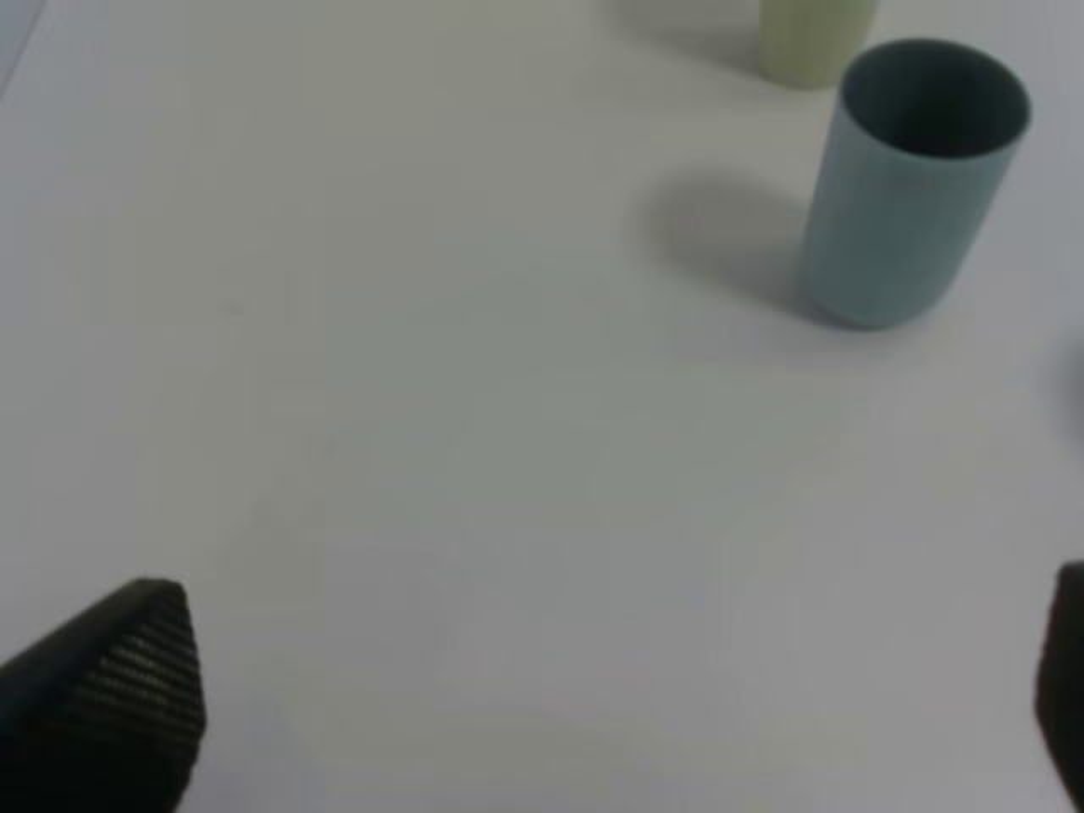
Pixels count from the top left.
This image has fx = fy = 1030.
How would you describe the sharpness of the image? The image is somewhat soft and lacks fine detail.
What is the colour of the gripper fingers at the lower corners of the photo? Black
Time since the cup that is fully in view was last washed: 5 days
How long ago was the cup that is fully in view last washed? 5 days ago
the depth at the teal cup at pixel [907, 178]? Use mm. Digits only. 383
How wide does the teal cup at pixel [907, 178] measure? Use mm. Digits only. 67
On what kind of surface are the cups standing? The cups are standing on a plain, pale, smooth surface.
How long is the teal cup at pixel [907, 178] physically? Use mm. Digits only. 118
